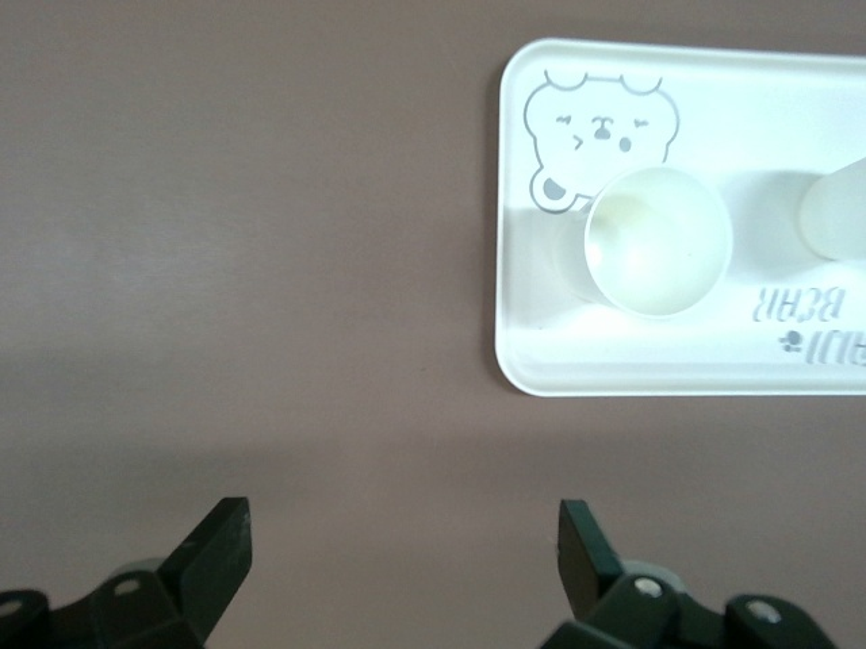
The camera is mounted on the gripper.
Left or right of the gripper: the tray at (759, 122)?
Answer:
Right
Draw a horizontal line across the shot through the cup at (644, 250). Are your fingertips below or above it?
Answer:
Below
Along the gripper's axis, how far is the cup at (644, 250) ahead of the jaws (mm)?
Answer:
187 mm
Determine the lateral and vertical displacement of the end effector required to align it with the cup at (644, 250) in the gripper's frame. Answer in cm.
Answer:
Right 14.5 cm / up 9.8 cm
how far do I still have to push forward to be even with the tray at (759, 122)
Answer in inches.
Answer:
7.9 in
